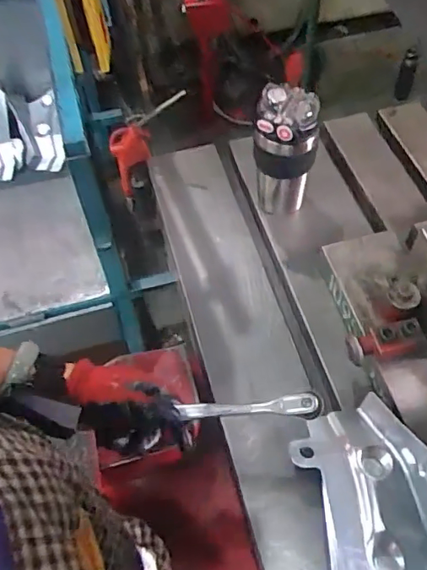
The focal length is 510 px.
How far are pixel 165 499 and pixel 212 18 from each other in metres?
1.42

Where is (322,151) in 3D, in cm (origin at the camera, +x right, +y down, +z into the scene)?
(16.3, -19.9, 75.0)

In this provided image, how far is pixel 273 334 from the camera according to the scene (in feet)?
2.14

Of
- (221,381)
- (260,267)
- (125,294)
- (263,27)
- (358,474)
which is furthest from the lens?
(263,27)

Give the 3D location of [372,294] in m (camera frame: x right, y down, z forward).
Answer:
(0.198, 0.011, 0.626)

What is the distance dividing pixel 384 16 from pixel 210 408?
1993 mm

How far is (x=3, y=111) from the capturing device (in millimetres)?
1193

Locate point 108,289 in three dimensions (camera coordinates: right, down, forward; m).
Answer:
(-0.216, 0.008, 1.073)

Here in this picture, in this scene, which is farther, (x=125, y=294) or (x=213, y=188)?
(x=125, y=294)

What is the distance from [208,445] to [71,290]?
57.8cm

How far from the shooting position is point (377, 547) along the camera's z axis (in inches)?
18.32

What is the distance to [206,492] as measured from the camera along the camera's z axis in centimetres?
59.7

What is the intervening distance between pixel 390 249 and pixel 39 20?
869 millimetres

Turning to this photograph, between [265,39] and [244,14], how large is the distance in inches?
13.67

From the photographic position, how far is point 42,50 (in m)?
1.10

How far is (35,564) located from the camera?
0.825ft

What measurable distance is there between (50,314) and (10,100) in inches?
20.43

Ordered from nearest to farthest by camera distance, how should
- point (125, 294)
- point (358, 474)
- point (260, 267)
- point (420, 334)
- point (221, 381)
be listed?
point (358, 474) → point (420, 334) → point (221, 381) → point (260, 267) → point (125, 294)

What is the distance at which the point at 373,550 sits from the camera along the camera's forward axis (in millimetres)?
461

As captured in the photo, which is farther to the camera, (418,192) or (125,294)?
(125,294)

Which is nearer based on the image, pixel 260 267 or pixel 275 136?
pixel 275 136

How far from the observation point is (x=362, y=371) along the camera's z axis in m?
0.61

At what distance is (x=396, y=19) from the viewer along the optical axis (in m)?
1.96
